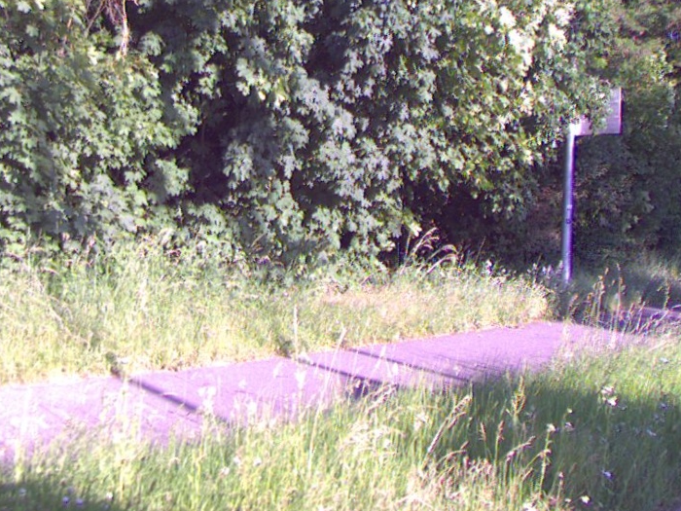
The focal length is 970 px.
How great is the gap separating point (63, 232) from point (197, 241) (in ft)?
6.72

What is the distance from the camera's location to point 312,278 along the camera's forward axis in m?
13.1

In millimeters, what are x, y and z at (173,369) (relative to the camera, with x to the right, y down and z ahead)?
(-1480, 972, 8486)

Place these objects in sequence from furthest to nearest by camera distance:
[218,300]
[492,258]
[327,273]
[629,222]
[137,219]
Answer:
[629,222] → [492,258] → [327,273] → [137,219] → [218,300]

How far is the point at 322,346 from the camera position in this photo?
1035cm

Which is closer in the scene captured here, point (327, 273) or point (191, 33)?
point (191, 33)

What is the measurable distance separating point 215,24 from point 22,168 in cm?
329

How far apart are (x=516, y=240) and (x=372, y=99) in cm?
670

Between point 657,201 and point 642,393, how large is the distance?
1416cm

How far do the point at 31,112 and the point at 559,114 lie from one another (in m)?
8.17

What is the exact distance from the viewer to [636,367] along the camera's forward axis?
8.44 m

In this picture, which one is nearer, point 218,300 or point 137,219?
point 218,300

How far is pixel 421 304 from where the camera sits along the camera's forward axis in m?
12.6

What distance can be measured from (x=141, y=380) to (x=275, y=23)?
6.36 meters

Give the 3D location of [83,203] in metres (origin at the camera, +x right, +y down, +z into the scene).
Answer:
(-2.99, -0.58, 10.93)

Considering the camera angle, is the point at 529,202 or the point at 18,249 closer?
the point at 18,249

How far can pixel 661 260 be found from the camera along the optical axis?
927 inches

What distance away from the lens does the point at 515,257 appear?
19395 mm

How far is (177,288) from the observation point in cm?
1047

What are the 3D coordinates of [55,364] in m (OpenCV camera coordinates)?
(-2.34, 0.87, 7.74)

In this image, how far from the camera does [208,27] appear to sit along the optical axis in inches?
488

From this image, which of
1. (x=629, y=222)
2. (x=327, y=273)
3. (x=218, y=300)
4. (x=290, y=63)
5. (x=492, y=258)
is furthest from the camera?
(x=629, y=222)

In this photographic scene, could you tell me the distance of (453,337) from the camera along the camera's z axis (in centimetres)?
1201
